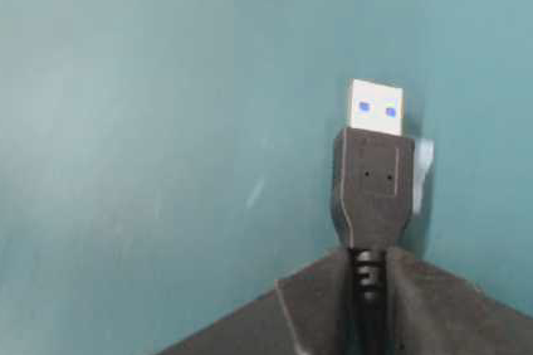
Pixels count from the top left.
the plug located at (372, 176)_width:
0.6 inches
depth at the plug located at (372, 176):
6.5 inches
